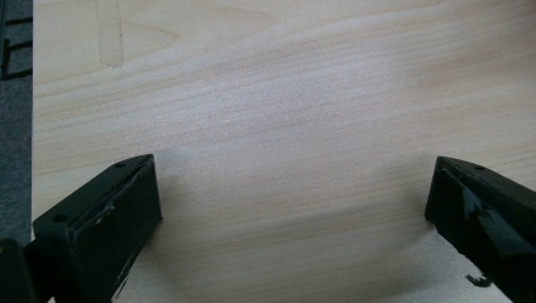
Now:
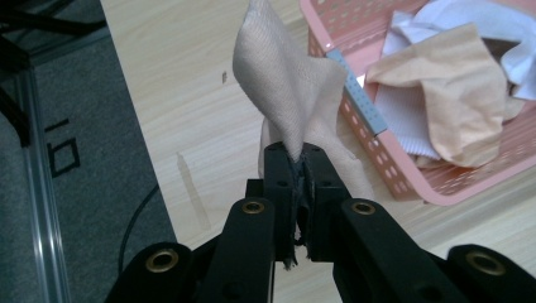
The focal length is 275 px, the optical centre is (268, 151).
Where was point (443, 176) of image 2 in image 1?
out of view
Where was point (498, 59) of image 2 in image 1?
out of view
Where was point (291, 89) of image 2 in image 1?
out of view
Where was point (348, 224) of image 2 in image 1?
on the gripper
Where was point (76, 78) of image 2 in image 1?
out of view
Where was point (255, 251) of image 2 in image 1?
on the gripper
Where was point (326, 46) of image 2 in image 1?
out of view
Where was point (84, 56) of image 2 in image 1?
out of view
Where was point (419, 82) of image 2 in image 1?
out of view
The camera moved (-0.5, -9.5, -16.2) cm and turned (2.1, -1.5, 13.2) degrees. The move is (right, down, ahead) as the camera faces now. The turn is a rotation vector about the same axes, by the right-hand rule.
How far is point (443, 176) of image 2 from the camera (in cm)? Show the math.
Match in image 1: out of view, so can't triangulate
Depth by eye ≈ 26.4 cm
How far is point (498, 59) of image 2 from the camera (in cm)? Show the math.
Match in image 1: out of view, so can't triangulate
Depth by eye ≈ 27.7 cm
